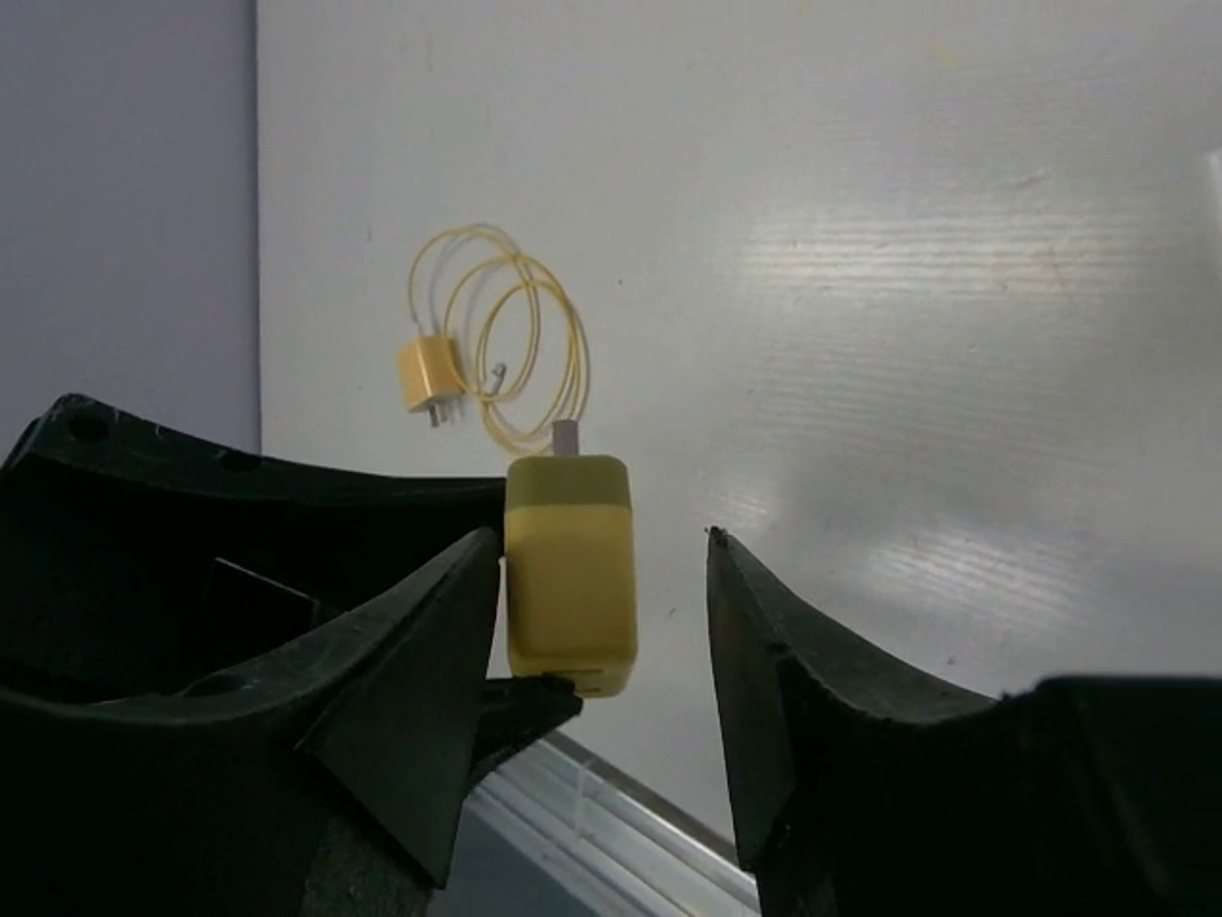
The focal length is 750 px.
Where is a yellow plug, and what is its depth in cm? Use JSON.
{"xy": [430, 381], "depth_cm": 50.1}
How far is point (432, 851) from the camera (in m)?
0.104
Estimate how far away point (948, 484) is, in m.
0.295
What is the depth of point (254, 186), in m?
0.736
